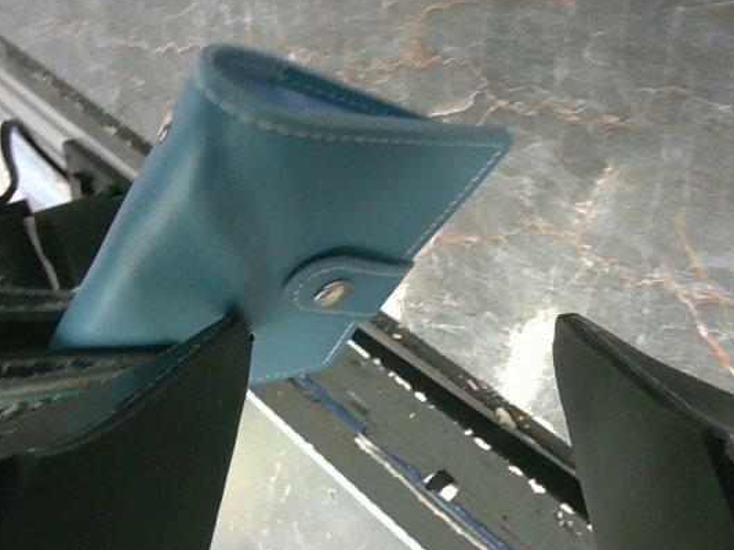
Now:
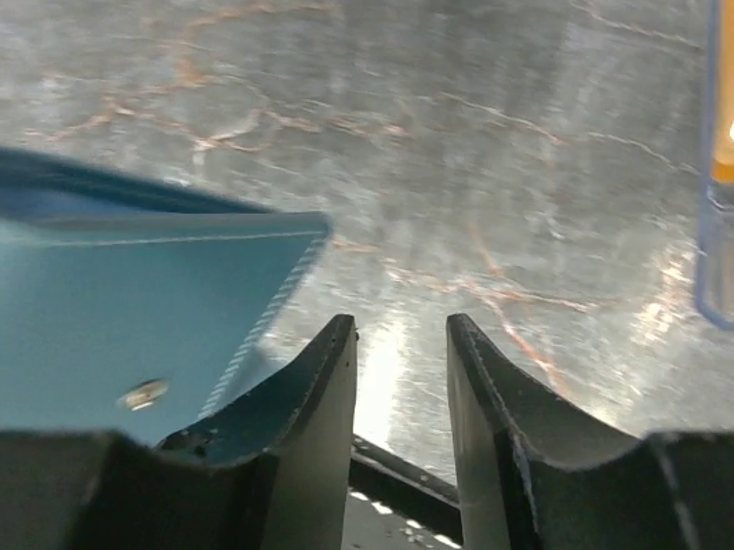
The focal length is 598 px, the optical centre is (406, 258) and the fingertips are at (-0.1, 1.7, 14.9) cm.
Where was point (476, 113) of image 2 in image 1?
[703, 109]
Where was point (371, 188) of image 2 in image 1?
[579, 174]
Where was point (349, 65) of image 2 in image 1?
[575, 53]
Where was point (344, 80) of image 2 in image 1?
[567, 68]
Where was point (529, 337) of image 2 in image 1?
[724, 342]
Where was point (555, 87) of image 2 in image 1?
out of view
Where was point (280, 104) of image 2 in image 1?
[500, 87]
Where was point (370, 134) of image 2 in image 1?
[585, 122]
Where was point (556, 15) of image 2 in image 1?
out of view
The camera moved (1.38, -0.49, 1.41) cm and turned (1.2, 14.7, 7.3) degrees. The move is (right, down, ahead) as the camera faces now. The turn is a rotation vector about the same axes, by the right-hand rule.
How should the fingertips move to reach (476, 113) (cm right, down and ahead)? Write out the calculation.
Same point in image 1: (703, 109)
Lens distortion: small
With the camera's turn undone = (703, 109) rotated by (-1.2, -14.7, -7.3) degrees = (511, 110)
Parallax in x = 511 - 476 = 35 px
Pixels from centre = 511 - 406 = 105 px
Depth = (focal length · move right - pixels from centre · move ahead) / parallax = (598 · 1.38 - 105 · 1.41) / 35 = (825.24 - 148.05) / 35 = 677.19 / 35 = 19.3 cm
Right of the camera = (x - centre x) · depth / focal length = (476 - 406) · 19.3 / 598 = 2.3 cm
Down from the camera = (y - centre y) · depth / focal length = (113 - 258) · 19.3 / 598 = -4.7 cm
Offset = (right, down, depth) - fingertips = (2.3, -4.7, 19.3) - (-0.1, 1.7, 14.9) = (2.4, -6.4, 4.4) cm
Between the fingers? no
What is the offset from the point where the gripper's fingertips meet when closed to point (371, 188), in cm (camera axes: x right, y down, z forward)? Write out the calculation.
Same point in image 1: (579, 174)
Lens distortion: small
With the camera's turn undone = (579, 174) rotated by (-1.2, -14.7, -7.3) degrees = (410, 179)
Parallax in x = 410 - 371 = 39 px
Pixels from centre = 410 - 406 = 4 px
Depth = (focal length · move right - pixels from centre · move ahead) / parallax = (598 · 1.38 - 4 · 1.41) / 39 = (825.24 - 5.64) / 39 = 819.6 / 39 = 21.0 cm
Right of the camera = (x - centre x) · depth / focal length = (371 - 406) · 21.0 / 598 = -1.2 cm
Down from the camera = (y - centre y) · depth / focal length = (188 - 258) · 21.0 / 598 = -2.5 cm
Offset = (right, down, depth) - fingertips = (-1.2, -2.5, 21.0) - (-0.1, 1.7, 14.9) = (-1.1, -4.2, 6.1) cm
Between the fingers? no
